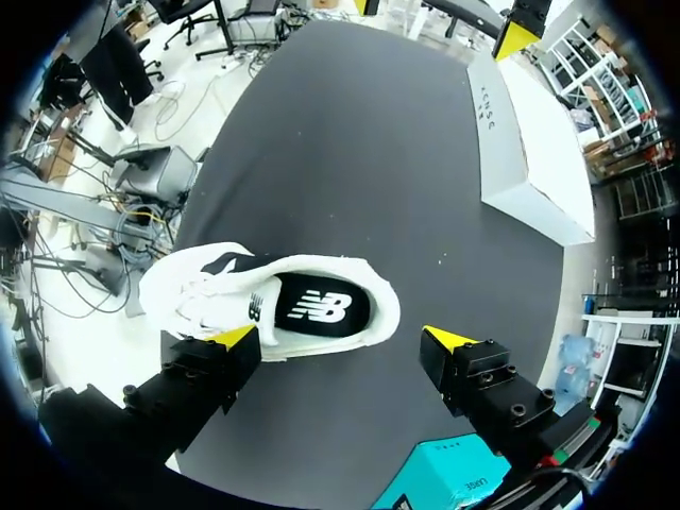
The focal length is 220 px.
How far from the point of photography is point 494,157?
266 mm

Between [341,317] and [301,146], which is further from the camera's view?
[301,146]

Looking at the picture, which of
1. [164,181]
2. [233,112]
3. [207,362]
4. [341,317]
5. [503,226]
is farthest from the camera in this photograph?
[164,181]

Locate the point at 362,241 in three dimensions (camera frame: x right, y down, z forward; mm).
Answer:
(25, -11, 269)

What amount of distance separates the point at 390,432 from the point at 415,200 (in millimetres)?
340

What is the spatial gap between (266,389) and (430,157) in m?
0.393

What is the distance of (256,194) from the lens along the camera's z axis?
0.858ft

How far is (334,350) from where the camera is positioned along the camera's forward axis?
176 mm

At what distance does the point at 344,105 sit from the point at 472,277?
1.034 ft

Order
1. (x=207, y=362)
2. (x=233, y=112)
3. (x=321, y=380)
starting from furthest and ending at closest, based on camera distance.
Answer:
(x=233, y=112) → (x=321, y=380) → (x=207, y=362)

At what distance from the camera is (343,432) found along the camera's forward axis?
240 mm

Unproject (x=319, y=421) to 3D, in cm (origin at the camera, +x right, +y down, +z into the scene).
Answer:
(-3.0, 23.1, 23.9)

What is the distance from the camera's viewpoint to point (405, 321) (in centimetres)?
26.4

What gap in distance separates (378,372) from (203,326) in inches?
8.32

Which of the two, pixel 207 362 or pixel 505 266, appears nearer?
pixel 207 362

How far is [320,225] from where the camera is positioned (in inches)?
10.46

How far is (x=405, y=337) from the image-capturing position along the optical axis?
26.2 centimetres

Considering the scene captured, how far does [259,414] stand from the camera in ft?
0.759

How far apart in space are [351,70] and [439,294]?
391 mm

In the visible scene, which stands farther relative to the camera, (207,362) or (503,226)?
(503,226)

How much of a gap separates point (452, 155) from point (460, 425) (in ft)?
1.481

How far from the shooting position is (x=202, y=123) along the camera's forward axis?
3.301 ft

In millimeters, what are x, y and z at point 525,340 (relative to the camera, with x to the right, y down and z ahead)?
(336, 165, 284)
